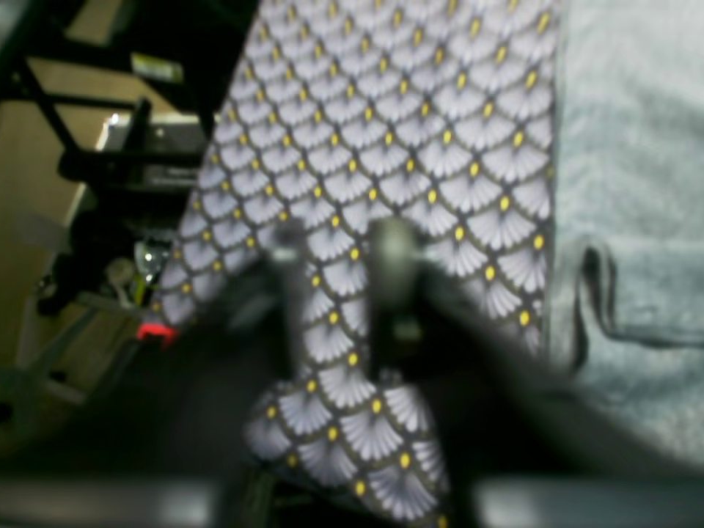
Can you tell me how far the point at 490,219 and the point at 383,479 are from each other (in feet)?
0.465

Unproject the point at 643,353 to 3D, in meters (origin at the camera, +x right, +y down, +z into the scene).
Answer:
(0.121, 0.037, 0.167)

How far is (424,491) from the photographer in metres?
0.182

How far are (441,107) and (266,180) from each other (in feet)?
0.410

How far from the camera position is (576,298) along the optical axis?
18.6 cm

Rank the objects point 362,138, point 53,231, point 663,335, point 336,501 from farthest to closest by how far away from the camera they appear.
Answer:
point 53,231 > point 362,138 > point 336,501 > point 663,335

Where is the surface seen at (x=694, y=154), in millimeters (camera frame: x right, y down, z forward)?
(159, -51, 188)

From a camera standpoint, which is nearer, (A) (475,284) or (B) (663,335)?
(B) (663,335)

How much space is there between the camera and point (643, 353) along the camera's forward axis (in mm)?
167

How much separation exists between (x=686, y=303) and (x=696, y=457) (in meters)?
0.059

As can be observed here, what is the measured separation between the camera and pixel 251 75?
0.320m

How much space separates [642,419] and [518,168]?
13.0 cm

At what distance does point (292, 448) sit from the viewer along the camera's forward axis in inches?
8.25

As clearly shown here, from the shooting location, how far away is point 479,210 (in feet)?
0.715

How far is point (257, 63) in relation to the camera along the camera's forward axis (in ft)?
1.060

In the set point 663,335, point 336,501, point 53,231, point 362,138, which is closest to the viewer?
point 663,335

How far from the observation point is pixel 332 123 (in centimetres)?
27.5

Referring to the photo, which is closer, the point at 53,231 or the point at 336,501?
the point at 336,501

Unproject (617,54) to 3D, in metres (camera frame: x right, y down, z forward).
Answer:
(0.144, -0.113, 0.219)

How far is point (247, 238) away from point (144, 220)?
75.6 centimetres

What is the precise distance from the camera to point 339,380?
0.213 meters

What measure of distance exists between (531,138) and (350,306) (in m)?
0.136

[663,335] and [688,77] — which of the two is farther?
[688,77]
